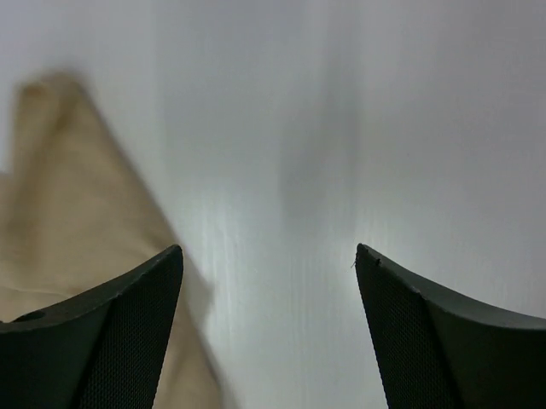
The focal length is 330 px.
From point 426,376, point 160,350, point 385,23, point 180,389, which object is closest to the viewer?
point 426,376

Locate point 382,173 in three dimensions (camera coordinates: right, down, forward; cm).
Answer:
(7.7, -2.2, 23.1)

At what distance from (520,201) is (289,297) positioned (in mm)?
174

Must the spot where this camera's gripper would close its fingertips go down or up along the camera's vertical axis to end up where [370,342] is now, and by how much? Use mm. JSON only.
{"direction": "down", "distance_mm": 24}

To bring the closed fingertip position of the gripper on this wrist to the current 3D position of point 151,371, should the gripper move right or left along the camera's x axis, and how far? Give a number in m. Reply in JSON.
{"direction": "left", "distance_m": 0.033}

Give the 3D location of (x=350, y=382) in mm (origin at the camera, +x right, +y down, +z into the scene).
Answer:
(62, 138, 258)

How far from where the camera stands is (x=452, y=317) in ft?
0.23

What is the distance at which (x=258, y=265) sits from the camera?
25.2cm

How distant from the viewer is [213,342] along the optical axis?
0.876 ft

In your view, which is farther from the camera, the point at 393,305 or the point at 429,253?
the point at 429,253

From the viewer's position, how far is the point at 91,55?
24.3cm

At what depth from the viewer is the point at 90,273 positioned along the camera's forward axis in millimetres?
271

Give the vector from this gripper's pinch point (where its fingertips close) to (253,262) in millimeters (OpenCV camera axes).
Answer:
(-11, 22, 103)

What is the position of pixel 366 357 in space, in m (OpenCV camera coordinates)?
(0.033, 0.052, 0.114)

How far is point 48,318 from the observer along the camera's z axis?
7.3 centimetres

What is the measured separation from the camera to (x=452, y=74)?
0.22 metres

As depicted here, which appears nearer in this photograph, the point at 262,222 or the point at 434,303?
the point at 434,303

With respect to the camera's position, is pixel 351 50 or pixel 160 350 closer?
pixel 160 350

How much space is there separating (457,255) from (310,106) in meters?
0.15

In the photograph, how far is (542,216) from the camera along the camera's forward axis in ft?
0.73

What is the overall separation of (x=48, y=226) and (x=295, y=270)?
203 mm

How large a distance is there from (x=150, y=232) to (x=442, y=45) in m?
0.24

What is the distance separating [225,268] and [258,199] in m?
0.06

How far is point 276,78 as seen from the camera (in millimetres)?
229

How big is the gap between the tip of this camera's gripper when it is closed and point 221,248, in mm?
111

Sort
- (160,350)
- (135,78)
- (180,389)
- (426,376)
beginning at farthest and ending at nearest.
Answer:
(180,389) → (135,78) → (160,350) → (426,376)

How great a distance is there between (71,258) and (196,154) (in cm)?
13.9
